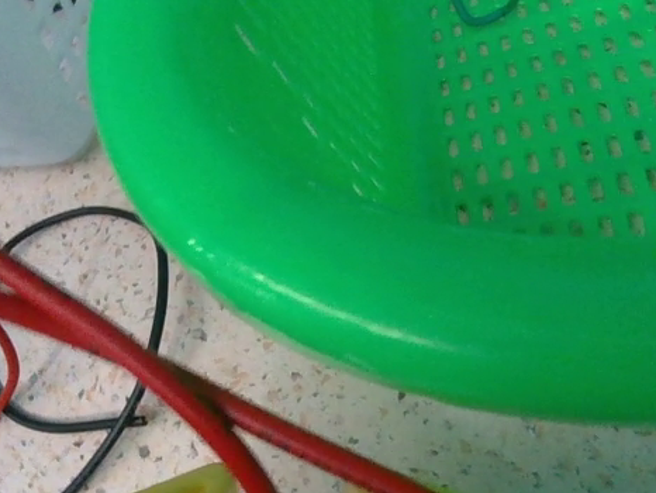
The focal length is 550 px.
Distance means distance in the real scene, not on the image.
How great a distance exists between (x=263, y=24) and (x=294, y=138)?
21mm

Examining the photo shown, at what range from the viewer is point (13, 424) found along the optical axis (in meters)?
0.162

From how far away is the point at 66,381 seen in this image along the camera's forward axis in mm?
165

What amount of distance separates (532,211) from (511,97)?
4.0cm

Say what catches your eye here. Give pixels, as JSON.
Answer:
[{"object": "black cable", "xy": [162, 293]}]

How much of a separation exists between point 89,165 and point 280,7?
0.132 metres

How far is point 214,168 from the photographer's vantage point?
60 millimetres

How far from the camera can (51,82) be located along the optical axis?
0.593ft

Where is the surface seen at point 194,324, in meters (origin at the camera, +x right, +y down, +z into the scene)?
(-0.040, 0.024, 0.164)

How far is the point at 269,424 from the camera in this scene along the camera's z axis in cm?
6.6

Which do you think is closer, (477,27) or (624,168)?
(624,168)

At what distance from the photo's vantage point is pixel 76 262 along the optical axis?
0.189 metres

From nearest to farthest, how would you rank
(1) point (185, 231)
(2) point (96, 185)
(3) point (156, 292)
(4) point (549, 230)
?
(1) point (185, 231) → (4) point (549, 230) → (3) point (156, 292) → (2) point (96, 185)

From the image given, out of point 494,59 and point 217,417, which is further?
point 494,59

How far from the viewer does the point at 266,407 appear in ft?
0.476

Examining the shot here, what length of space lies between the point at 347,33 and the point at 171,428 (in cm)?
11.9

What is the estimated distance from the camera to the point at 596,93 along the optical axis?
6.41 inches

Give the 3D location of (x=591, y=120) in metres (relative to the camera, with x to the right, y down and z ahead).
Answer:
(0.072, -0.034, 0.159)
